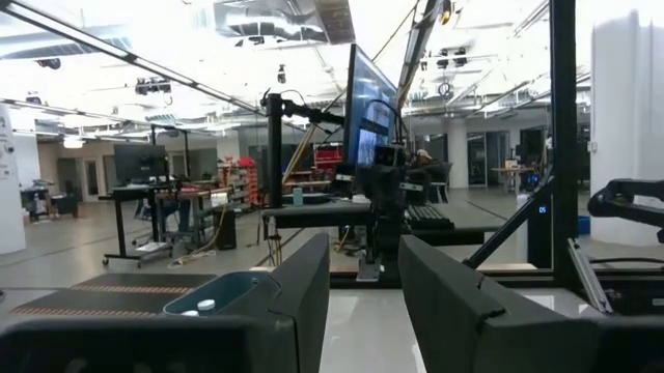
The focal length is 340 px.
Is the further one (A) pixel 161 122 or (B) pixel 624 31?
(A) pixel 161 122

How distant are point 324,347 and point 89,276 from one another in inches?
124.10

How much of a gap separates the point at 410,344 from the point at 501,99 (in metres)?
4.461

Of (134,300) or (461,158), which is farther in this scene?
(461,158)

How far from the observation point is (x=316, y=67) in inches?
169.61

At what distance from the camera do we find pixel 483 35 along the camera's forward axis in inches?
160.49

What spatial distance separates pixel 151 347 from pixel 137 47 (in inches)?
187.10

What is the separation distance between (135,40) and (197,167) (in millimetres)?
1637

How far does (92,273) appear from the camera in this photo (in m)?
2.847

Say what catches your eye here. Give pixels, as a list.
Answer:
- white cap [205,305]
- teal bin [224,292]

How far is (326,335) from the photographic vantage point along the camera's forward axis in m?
0.452

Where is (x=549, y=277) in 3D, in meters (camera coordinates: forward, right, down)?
(0.558, 0.359, 0.147)

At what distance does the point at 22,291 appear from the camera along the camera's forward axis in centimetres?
265.6

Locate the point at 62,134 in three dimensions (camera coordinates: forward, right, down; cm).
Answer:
(454.0, -371.7, -75.9)

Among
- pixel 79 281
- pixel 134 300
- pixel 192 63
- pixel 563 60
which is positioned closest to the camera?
pixel 563 60

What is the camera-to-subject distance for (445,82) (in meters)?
4.243

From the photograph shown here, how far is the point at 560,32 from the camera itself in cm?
61.3

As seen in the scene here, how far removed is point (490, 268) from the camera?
1.988 feet
